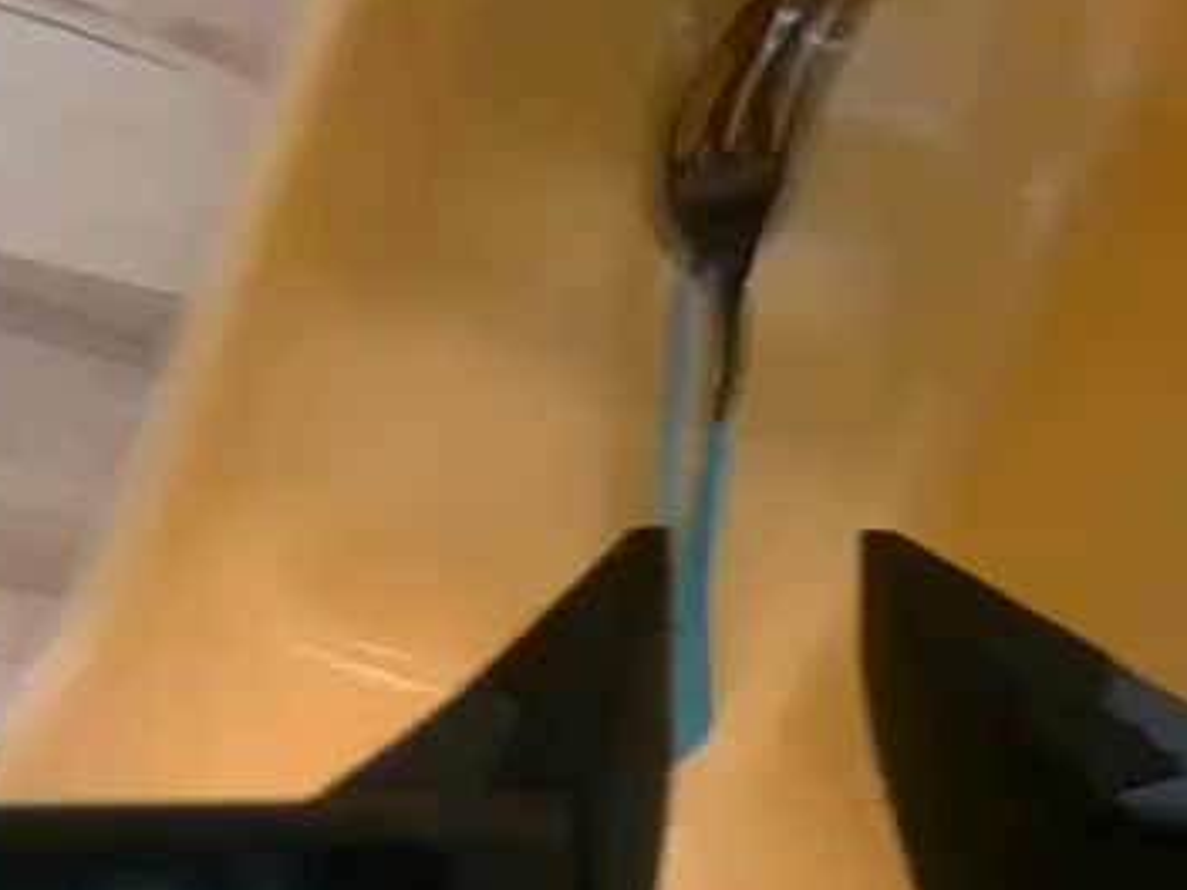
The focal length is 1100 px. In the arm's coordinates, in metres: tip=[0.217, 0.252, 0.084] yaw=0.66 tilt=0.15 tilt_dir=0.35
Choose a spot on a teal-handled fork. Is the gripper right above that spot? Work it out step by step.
Teal-handled fork: pixel (703, 315)
Going straight down, the gripper lands at: (660, 285)
Error right in the picture: about 0.007 m
Error up in the picture: about -0.006 m
Picture right, in the arm's axes = (cos(yaw), sin(yaw)) = (cos(0.66), sin(0.66)) = (0.790, 0.613)
Picture up, in the arm's axes = (-sin(yaw), cos(yaw)) = (-0.613, 0.790)
Move = error right * picture right + error up * picture up = 0.007 * (0.790, 0.613) + (-0.006) * (-0.613, 0.790) = (0.009, 0.000) m
Goal = tip + move = (0.217, 0.252) + (0.009, 0.000) = (0.226, 0.252) m
Length of the move = sqrt(0.009^2 + 0.000^2) = 0.009 m
Lined up (within 0.02 m)? 0.009 < 0.02, so yes
